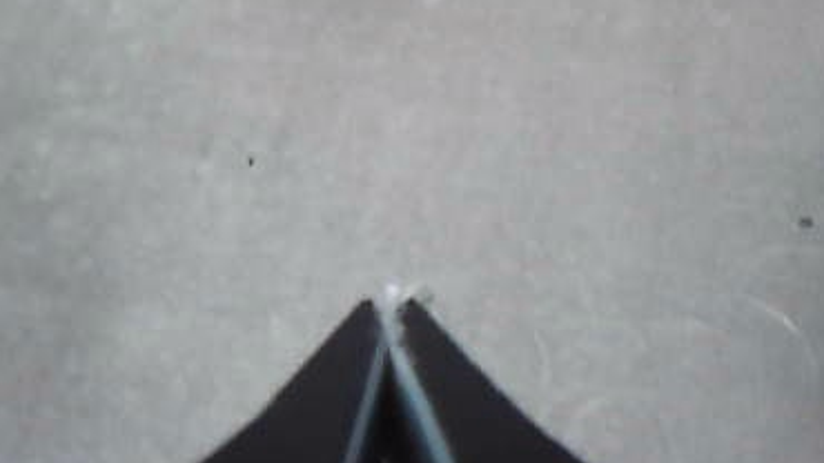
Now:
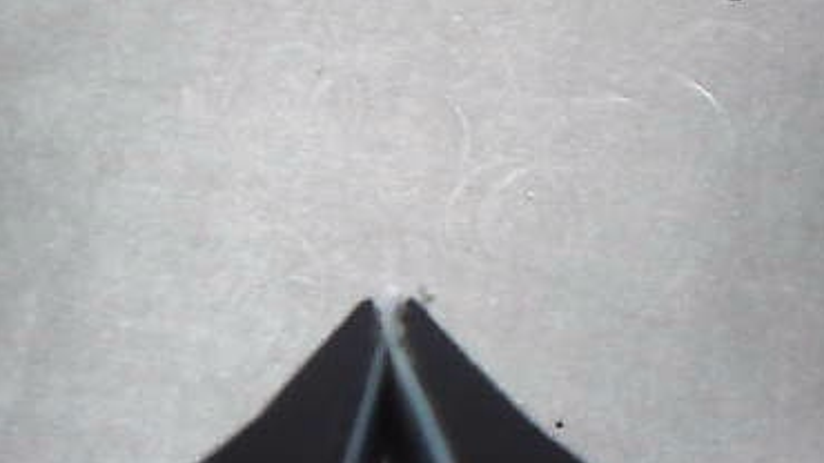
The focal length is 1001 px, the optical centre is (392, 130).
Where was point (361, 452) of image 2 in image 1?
on the gripper
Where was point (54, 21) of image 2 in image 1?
[152, 253]
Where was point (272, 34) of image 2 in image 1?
[355, 263]
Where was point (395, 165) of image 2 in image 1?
hidden
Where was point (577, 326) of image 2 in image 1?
out of view
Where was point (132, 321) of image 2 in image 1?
out of view
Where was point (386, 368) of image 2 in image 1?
on the gripper
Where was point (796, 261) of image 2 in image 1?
out of view
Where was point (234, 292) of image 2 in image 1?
out of view
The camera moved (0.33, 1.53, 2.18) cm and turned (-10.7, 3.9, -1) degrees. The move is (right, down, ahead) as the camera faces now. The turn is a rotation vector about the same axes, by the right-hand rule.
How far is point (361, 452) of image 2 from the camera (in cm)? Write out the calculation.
In image 1: it moves with the camera, so can't triangulate
Depth ≈ 9.7 cm
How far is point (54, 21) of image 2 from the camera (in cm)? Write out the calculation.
In image 1: (152, 253)
Lens distortion: small
Corrected for the turn = (152, 253) rotated by (10.7, -3.9, 1) degrees = (79, 61)
Shift in y = 61 - 21 = 40 px
Pixels from centre = 61 - 130 = -69 px
Depth = (focal length * move down - pixels from centre * move ahead) / shift = (1001 * 1.53 - (-69) * 2.18) / 40 = (1531.53 - (-150.42)) / 40 = 1681.95 / 40 = 42.0 cm
